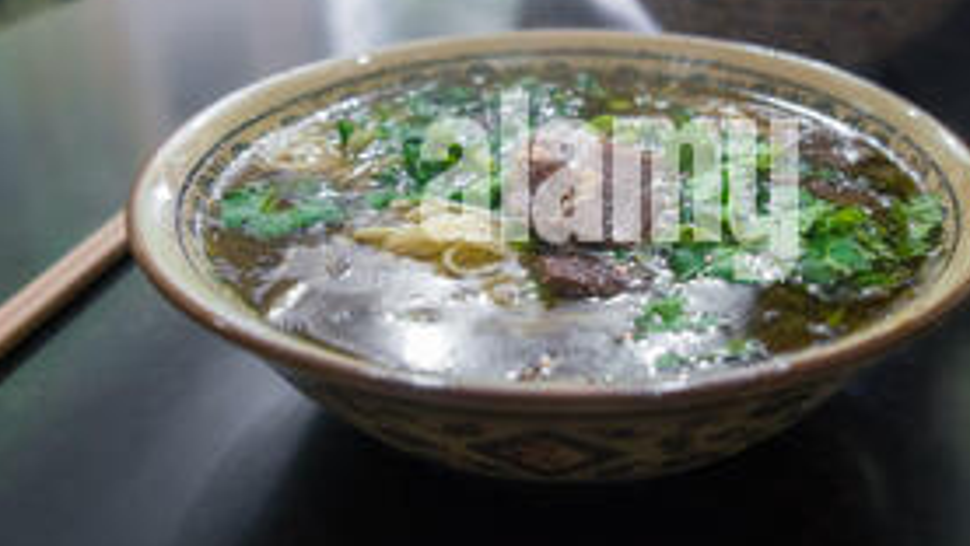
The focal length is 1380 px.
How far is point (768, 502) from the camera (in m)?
0.343
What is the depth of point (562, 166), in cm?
38.2
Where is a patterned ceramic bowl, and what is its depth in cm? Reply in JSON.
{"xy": [565, 404], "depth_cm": 27.6}
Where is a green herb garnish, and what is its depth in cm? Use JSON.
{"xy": [278, 211], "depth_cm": 38.3}
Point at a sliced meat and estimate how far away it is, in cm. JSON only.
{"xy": [590, 180], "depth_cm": 37.9}
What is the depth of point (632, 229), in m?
0.372
